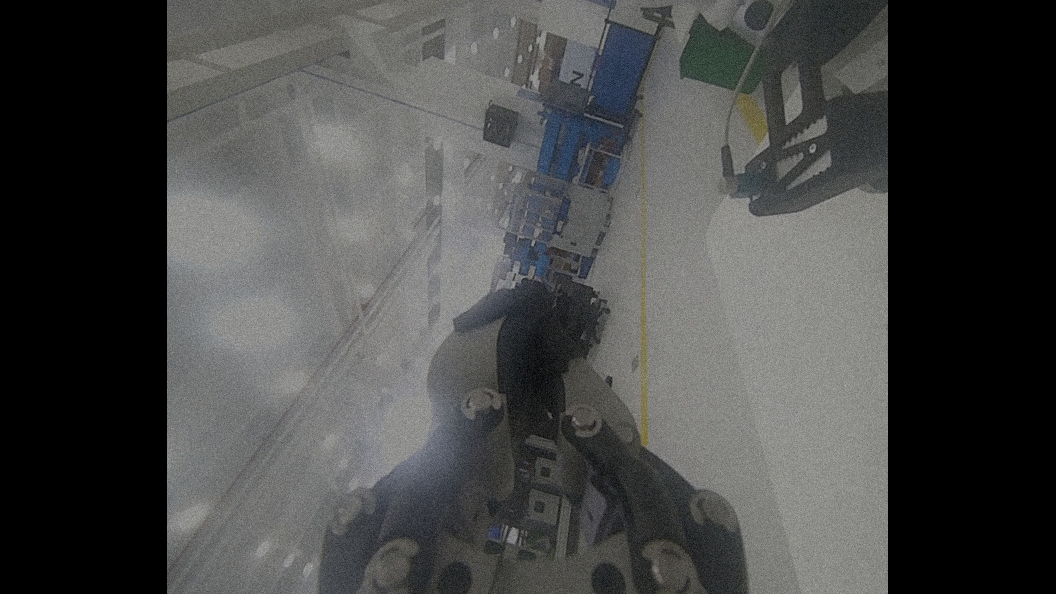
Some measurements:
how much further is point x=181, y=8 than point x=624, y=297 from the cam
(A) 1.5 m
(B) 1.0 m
(A)
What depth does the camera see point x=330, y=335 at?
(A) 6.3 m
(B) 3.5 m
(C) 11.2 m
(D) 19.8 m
(C)
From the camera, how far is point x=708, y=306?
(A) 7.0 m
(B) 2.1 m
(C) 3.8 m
(B)
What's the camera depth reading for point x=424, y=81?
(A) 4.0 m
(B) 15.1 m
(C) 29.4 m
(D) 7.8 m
(D)
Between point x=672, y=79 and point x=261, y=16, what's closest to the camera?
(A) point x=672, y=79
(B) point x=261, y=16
(A)
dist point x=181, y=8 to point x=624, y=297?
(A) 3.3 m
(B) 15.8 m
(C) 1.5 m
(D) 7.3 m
(D)
